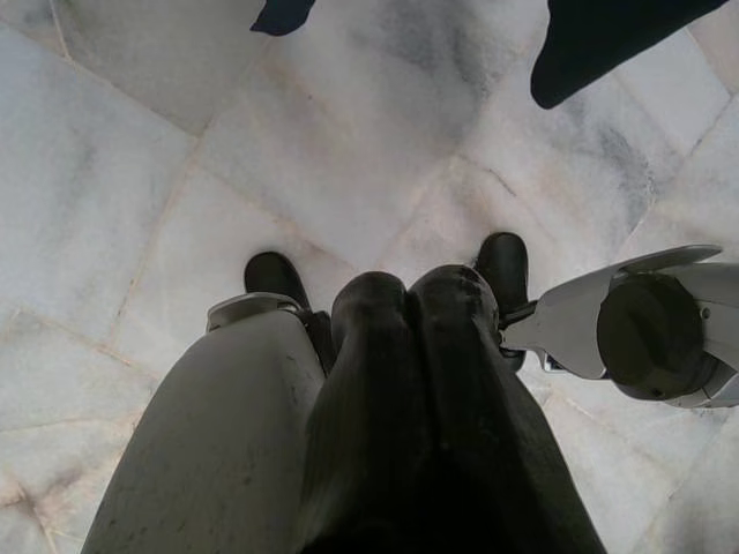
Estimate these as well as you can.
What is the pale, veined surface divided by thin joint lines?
It is a stone floor with a marble-like appearance.

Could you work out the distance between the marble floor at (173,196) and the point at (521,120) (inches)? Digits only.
18

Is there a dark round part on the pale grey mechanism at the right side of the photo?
Yes, there is a dark round part on the pale grey mechanism at the right.

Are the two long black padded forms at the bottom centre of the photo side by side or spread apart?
Side by side

